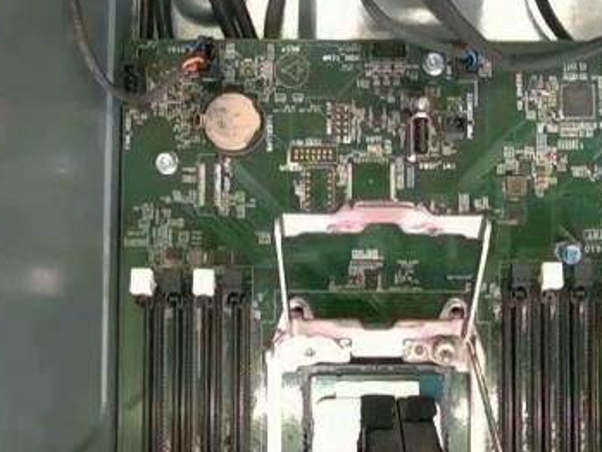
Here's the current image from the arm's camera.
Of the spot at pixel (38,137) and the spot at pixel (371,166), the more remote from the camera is the spot at pixel (371,166).
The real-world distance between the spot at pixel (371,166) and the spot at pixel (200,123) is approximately 0.06 metres.
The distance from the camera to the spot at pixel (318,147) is 0.24 metres.
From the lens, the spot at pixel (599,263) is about 0.23 metres away.
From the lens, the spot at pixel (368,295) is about 0.24 metres away.
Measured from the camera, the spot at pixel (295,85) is 0.24 metres away.
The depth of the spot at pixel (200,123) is 0.24 metres.
